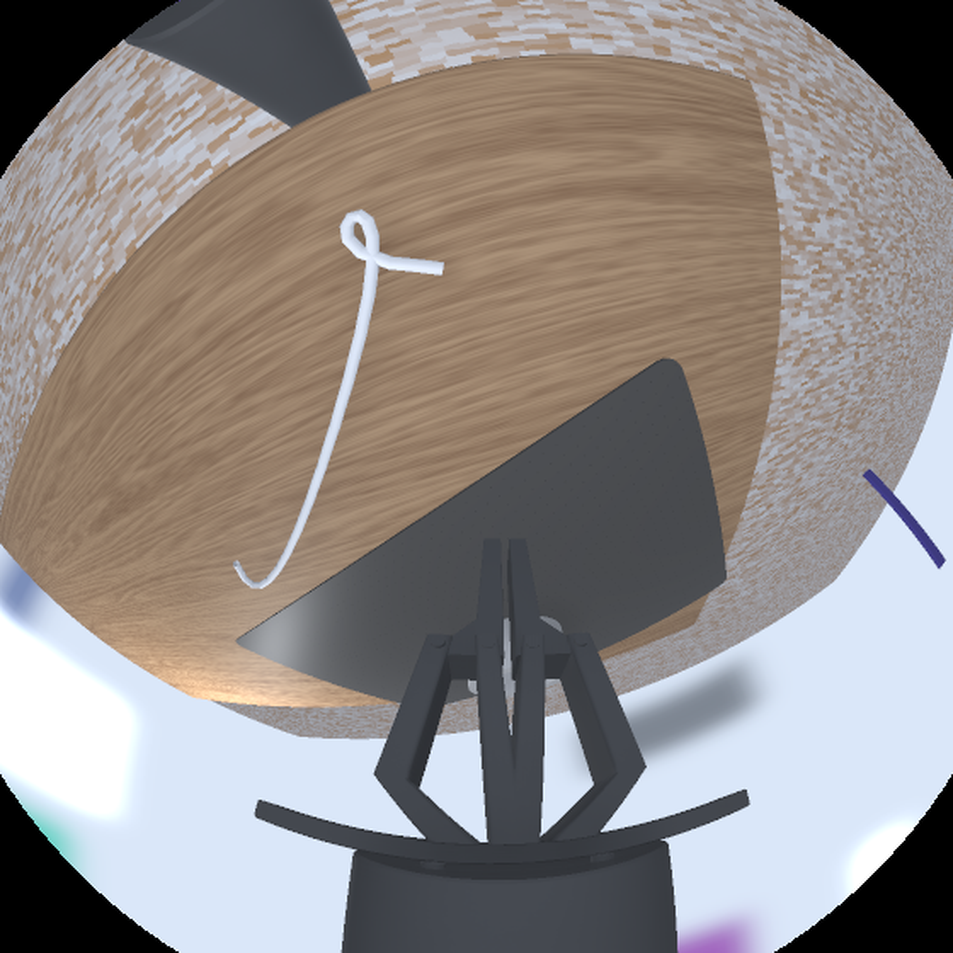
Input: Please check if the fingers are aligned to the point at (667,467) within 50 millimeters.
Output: No.
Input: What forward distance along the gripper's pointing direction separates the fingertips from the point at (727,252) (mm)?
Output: 63 millimeters.
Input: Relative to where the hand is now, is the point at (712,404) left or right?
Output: Right.
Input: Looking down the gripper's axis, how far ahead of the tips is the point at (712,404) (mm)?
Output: 75 millimeters.
